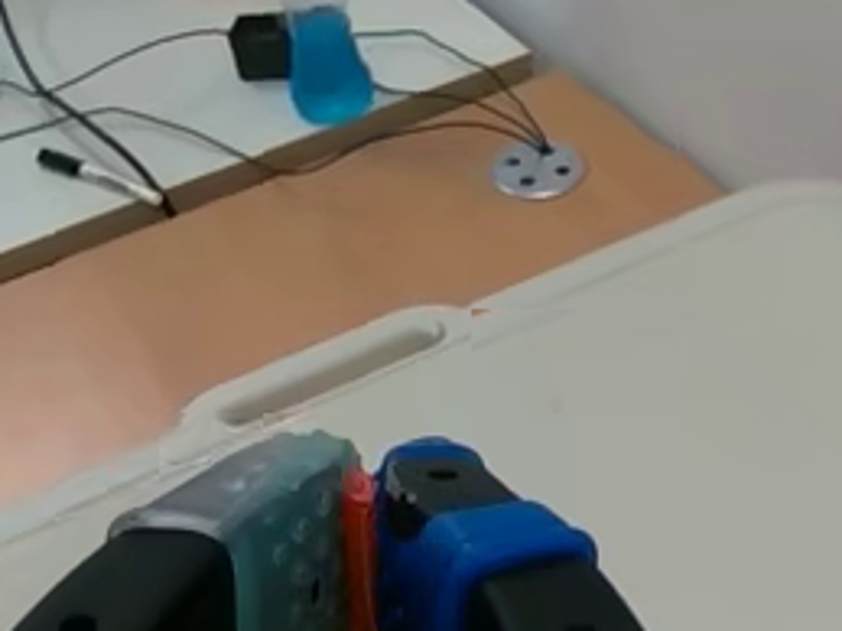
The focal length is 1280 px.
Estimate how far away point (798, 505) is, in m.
0.477
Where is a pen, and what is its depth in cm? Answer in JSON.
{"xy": [63, 164], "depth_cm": 103.6}
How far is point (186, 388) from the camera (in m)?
0.871
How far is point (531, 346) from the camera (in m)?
0.547
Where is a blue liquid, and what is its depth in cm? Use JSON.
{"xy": [329, 76], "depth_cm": 104.3}
